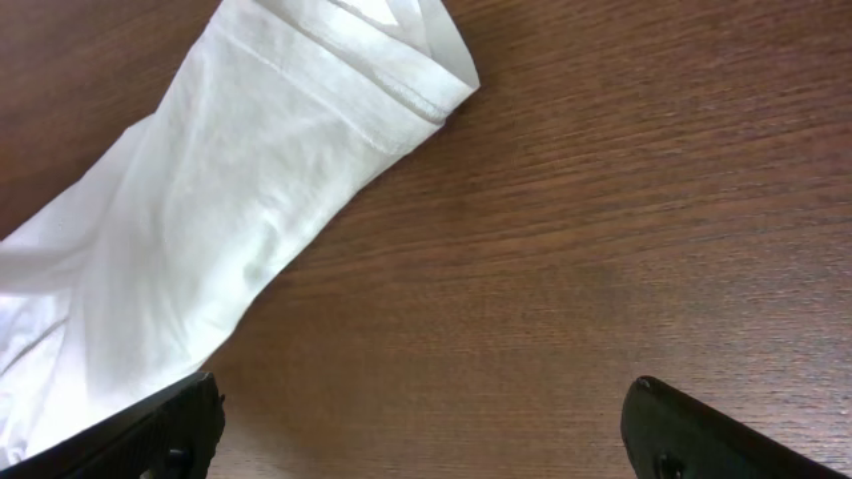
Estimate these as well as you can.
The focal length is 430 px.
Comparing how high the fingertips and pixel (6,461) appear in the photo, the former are higher.
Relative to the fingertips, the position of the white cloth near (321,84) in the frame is higher.
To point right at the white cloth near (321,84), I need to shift 4.6 cm left and 5.4 cm up.
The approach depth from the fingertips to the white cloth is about 13.1 cm.
